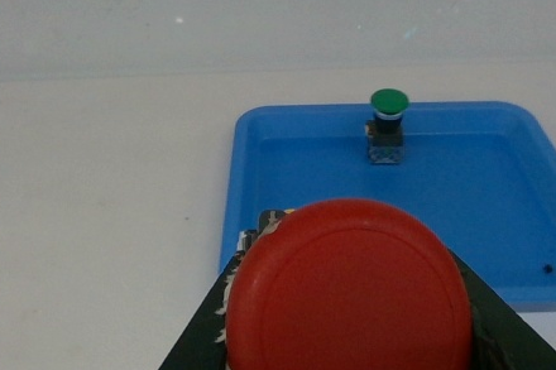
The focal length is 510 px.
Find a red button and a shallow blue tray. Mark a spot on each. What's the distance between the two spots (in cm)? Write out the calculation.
Red button: at (350, 326), depth ≈ 6.8 cm
Shallow blue tray: at (482, 177), depth ≈ 52.2 cm
Offset in the image plane ≈ 18.4 cm
Depth offset = 52.2 − 6.8 = 45.4 cm
Distance = √(offset in the image plane² + depth offset²) = √(18.4² + 45.4²) = 49.0 cm
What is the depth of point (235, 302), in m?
0.069
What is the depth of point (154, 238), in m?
0.471
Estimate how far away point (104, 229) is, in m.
0.481
